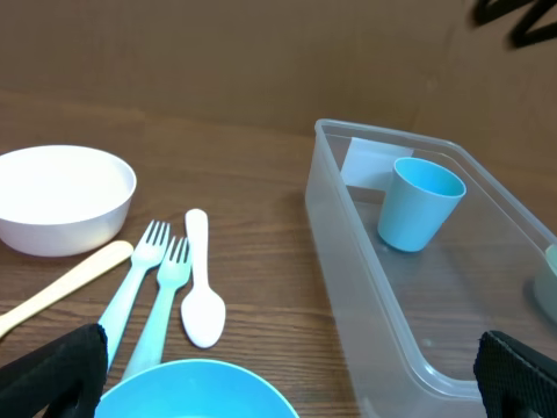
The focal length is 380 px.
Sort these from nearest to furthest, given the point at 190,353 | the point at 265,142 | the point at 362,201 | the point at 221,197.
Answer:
the point at 190,353 < the point at 221,197 < the point at 362,201 < the point at 265,142

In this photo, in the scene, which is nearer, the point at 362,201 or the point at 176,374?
the point at 176,374

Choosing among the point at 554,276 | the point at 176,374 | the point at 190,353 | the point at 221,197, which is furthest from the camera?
the point at 221,197

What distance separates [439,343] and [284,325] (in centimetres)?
13.6

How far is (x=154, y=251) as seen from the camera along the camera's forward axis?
1.078 feet

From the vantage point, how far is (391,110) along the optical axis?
2.041 ft

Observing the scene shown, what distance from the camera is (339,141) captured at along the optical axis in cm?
42.5

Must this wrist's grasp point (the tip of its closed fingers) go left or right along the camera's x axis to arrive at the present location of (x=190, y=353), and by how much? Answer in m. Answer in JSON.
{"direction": "left", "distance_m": 0.065}

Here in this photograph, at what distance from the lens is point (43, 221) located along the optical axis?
13.37 inches

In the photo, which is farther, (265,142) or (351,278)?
(265,142)

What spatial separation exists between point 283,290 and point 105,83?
0.416 metres

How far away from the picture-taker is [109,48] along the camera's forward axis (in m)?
0.523

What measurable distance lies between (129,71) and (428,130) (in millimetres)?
492

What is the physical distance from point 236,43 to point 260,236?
0.993 ft

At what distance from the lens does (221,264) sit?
0.347 m

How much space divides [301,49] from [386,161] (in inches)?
8.89

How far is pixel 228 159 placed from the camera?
508 millimetres

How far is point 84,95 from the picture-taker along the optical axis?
0.555 metres

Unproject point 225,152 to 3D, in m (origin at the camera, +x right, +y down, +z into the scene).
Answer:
(-0.072, -0.078, 0.525)

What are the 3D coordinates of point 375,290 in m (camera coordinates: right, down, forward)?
(0.060, 0.051, 0.232)

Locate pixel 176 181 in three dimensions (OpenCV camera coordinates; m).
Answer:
(-0.117, -0.031, 0.441)

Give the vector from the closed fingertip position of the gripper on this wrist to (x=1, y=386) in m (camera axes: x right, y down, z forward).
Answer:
(-0.050, -0.004, -0.030)

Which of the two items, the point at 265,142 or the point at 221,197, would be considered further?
the point at 265,142

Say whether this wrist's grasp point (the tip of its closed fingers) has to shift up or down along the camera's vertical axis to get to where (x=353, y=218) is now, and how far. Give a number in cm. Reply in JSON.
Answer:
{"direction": "up", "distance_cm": 2.7}

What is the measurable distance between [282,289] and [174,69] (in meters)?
0.378

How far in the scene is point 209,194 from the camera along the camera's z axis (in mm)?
435

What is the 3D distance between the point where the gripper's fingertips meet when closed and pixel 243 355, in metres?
0.196
